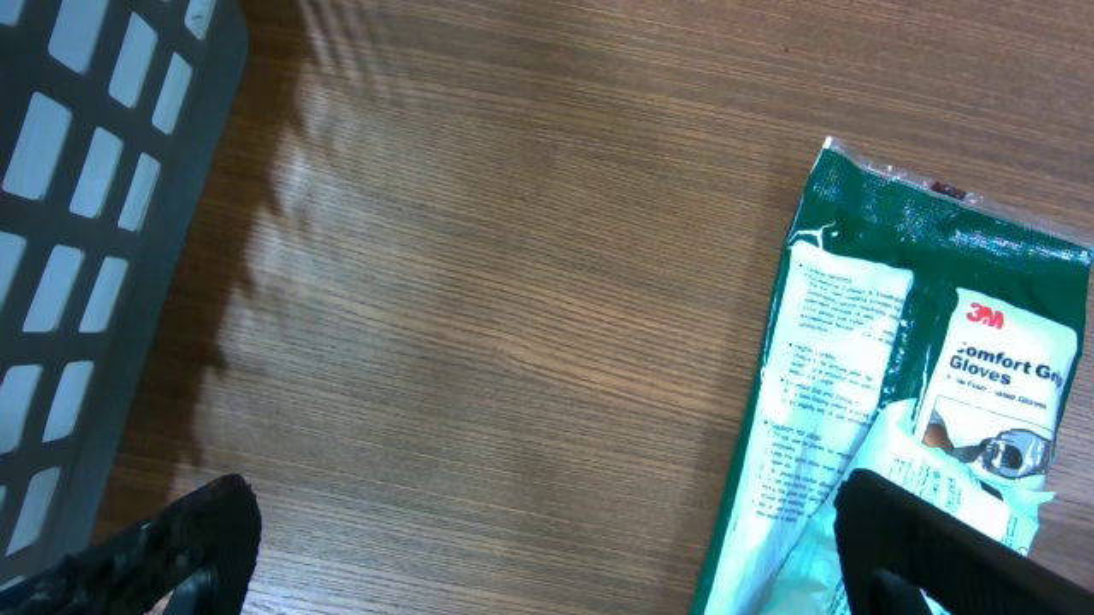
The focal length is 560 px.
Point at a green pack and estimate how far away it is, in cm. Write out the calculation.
Pixel: (929, 315)
Endpoints: (756, 375), (1053, 450)
Span in pixels = √((1053 − 756)² + (450 − 375)²) = 306 px
Actual span ≈ 12.6 cm
Distance = focal length × actual span ÷ span in pixels = 560 × 12.6 ÷ 306 = 23.1 cm
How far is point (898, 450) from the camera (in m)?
0.225
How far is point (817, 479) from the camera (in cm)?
22.5
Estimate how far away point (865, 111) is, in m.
0.250
